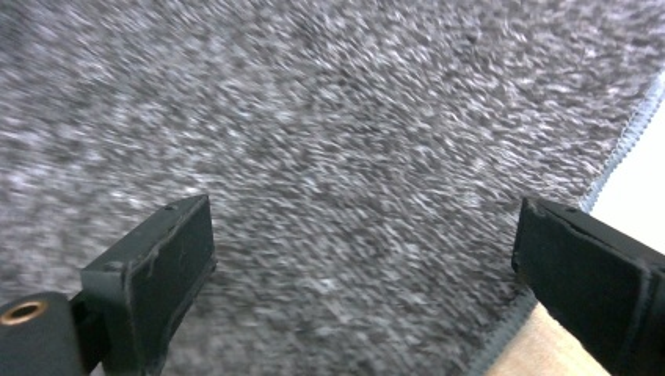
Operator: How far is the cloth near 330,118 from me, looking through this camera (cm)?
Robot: Roughly 12.0cm.
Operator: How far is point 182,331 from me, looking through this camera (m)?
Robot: Estimated at 0.098m.
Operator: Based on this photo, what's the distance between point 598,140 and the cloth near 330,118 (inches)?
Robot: It's about 3.6in.
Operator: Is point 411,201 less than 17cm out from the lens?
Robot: Yes
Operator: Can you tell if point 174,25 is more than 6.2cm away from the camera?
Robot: Yes
